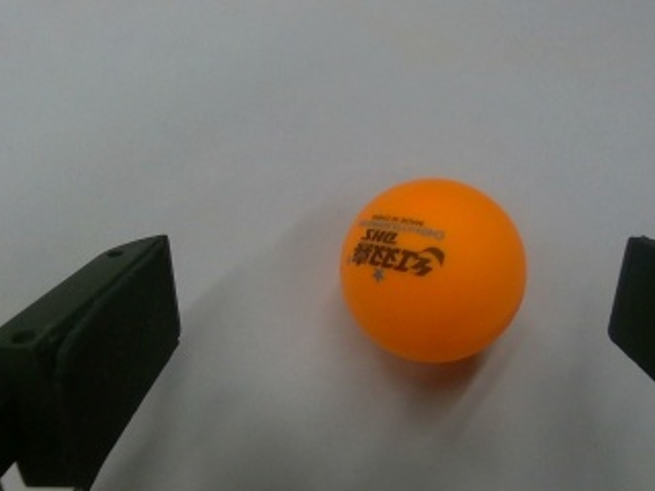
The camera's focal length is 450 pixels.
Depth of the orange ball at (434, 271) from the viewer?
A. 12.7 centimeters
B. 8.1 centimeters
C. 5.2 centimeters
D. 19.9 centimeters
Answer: B
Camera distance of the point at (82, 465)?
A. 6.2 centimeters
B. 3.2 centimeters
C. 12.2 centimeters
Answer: A
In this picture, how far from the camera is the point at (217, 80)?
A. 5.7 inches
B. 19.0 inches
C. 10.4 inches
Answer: A
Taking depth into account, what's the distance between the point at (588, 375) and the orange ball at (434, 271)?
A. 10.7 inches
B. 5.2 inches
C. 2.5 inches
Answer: C
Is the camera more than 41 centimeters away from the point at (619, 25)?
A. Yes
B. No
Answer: B
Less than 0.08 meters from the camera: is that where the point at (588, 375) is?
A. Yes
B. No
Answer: B
